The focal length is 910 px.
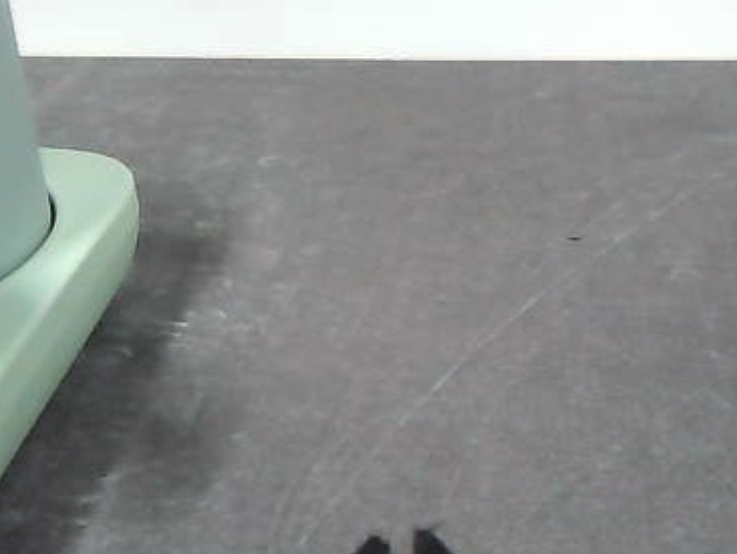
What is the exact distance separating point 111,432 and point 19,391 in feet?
0.185

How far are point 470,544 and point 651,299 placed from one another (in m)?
0.170

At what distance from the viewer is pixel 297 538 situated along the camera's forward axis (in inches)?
10.91

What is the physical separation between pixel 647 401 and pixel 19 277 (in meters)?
0.226

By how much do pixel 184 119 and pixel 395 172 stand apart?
158 mm

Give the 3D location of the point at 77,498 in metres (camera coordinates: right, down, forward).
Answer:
(-0.095, 0.072, 0.294)

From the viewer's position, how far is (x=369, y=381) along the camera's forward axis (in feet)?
1.139

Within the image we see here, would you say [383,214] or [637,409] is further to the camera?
[383,214]

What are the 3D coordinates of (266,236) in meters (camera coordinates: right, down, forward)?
(-0.050, -0.020, 0.453)

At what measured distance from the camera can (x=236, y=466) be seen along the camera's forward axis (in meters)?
0.307

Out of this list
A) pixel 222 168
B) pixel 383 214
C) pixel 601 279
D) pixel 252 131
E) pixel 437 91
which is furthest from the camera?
pixel 437 91

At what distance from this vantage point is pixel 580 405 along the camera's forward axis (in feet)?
1.088

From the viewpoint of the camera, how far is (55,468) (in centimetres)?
30.8

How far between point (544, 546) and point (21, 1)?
0.606 meters

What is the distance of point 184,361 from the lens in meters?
0.362

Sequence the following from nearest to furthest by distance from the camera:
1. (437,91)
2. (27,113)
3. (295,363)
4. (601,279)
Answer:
(27,113) → (295,363) → (601,279) → (437,91)

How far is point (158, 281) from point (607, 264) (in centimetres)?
20.7

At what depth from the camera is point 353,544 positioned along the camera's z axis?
0.274 m

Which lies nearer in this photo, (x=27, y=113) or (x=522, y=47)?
(x=27, y=113)

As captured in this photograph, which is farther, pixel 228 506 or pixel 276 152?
pixel 276 152

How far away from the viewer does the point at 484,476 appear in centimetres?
30.0

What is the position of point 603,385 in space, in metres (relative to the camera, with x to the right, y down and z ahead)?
(0.089, 0.041, 0.341)

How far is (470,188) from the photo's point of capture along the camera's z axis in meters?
0.500
